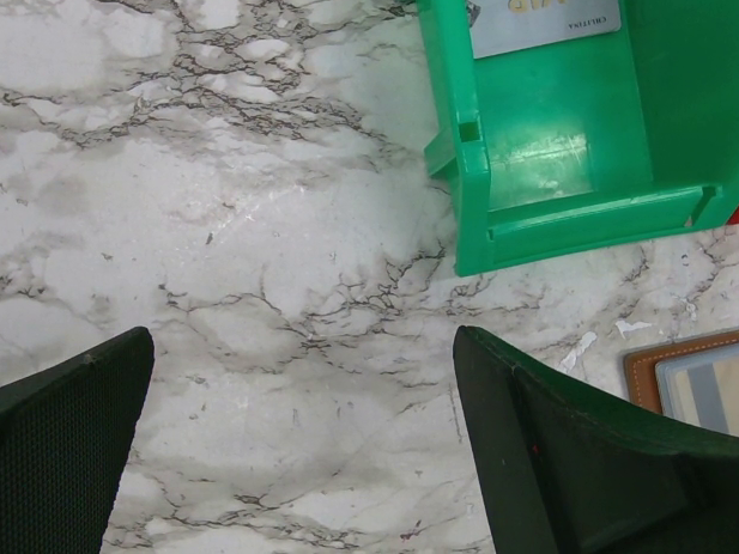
For the quickest grab of the brown card holder at (638,361), should the gripper parked at the right or left edge of the picture be used? -> Right
Would cropping away the left half of the photo leave the part of the green bin at (613,132) in it? -> Yes
